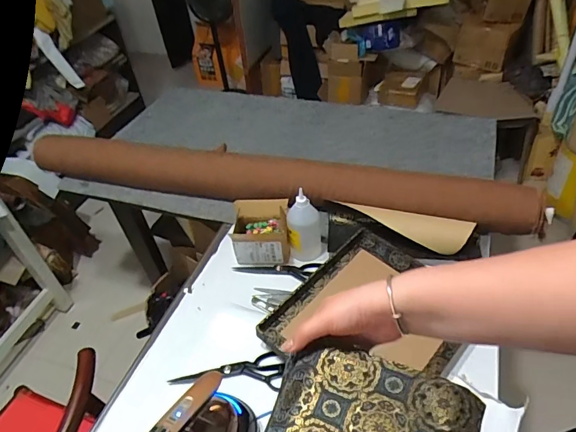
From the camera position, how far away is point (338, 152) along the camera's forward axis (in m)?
1.429

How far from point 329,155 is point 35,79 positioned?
1565 mm

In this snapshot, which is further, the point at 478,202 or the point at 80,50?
the point at 80,50

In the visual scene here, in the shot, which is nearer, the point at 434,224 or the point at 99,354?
the point at 434,224

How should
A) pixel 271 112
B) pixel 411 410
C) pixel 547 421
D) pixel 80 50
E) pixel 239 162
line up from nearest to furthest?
pixel 411 410
pixel 547 421
pixel 239 162
pixel 271 112
pixel 80 50

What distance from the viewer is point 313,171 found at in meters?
1.128

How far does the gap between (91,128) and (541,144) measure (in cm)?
227.3

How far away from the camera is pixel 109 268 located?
6.744 ft

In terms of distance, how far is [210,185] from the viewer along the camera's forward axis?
4.214ft

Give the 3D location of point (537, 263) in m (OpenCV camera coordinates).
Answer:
(0.228, 0.044, 0.393)

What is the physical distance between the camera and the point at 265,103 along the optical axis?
1619 mm

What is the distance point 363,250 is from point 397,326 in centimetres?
54.4

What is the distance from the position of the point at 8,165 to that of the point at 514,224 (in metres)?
2.030

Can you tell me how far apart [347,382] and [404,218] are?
65.8 cm

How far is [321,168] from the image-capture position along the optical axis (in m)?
1.120

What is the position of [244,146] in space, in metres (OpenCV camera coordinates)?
(-0.160, -0.254, 1.576)

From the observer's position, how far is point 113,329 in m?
1.762

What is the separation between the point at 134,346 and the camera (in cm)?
170.1

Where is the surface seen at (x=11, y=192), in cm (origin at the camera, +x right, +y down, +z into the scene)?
(-113.7, -9.7, 177.1)

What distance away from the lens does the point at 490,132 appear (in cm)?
134.0

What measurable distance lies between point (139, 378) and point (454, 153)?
105.7cm

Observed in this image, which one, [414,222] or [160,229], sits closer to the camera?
[414,222]

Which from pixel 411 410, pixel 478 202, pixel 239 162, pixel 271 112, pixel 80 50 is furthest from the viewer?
pixel 80 50
